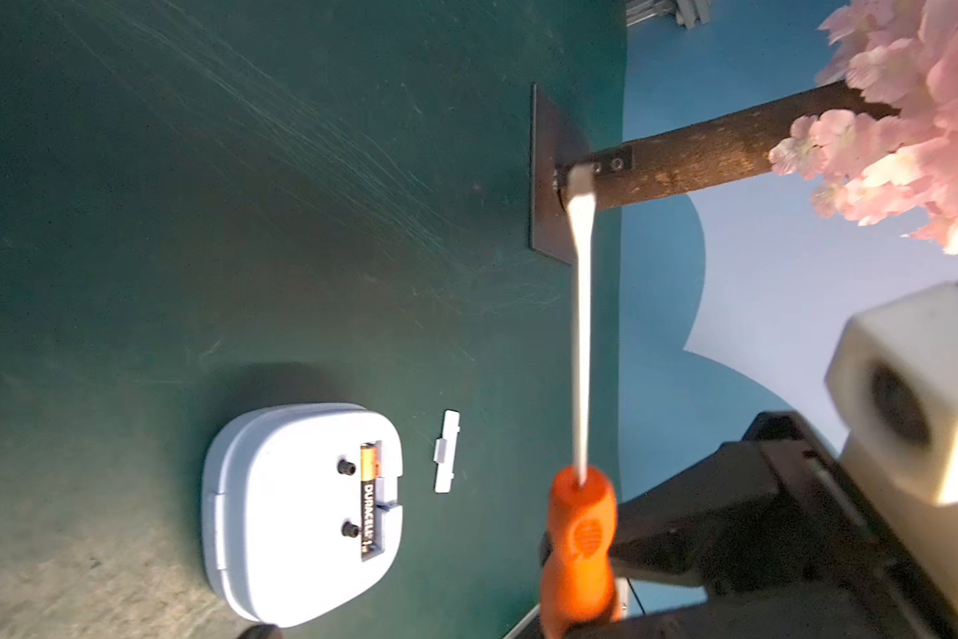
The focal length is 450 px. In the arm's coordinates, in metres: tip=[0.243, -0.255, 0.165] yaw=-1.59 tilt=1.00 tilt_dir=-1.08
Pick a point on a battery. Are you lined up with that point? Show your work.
Battery: at (371, 501)
Where the gripper would land if it went straight down: (171, 490)
Error right in the picture: about 0.073 m
Error up in the picture: about -0.017 m
Picture right, in the arm's axes = (cos(yaw), sin(yaw)) = (cos(-1.59), sin(-1.59)) = (-0.019, -1.000)
Picture up, in the arm's axes = (-sin(yaw), cos(yaw)) = (1.000, -0.019)
Move = error right * picture right + error up * picture up = 0.073 * (-0.019, -1.000) + (-0.017) * (1.000, -0.019) = (-0.018, -0.073) m
New position = tip + move = (0.243, -0.255) + (-0.018, -0.073) = (0.225, -0.328) m
Length of the move = sqrt((-0.018)^2 + (-0.073)^2) = 0.075 m
Lined up (within 0.02 m)? 0.075 >= 0.02, so no
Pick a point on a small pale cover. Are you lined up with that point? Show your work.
Small pale cover: at (445, 451)
Where the gripper would land if it went straight down: (171, 490)
Error right in the picture: about 0.176 m
Error up in the picture: about -0.016 m (as if seen from straight overhead; perspective puts the point's pixel above the landing spot)
Picture right, in the arm's axes = (cos(yaw), sin(yaw)) = (cos(-1.59), sin(-1.59)) = (-0.019, -1.000)
Picture up, in the arm's axes = (-sin(yaw), cos(yaw)) = (1.000, -0.019)
Move = error right * picture right + error up * picture up = 0.176 * (-0.019, -1.000) + (-0.016) * (1.000, -0.019) = (-0.019, -0.176) m
New position = tip + move = (0.243, -0.255) + (-0.019, -0.176) = (0.224, -0.431) m
Length of the move = sqrt((-0.019)^2 + (-0.176)^2) = 0.177 m
Lined up (within 0.02 m)? 0.177 >= 0.02, so no
